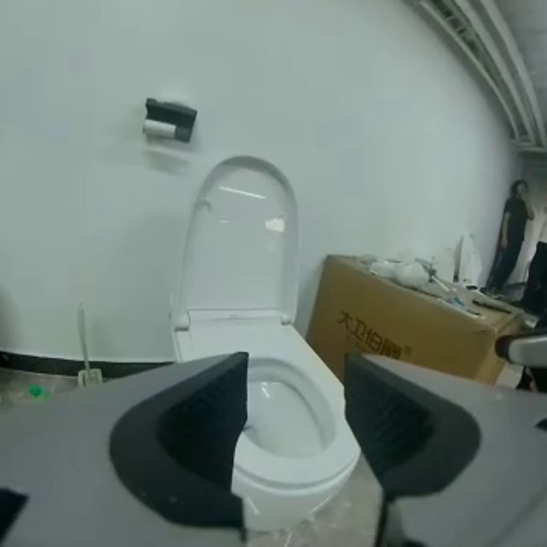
the lid located at (x=240, y=246) span across: 354 millimetres
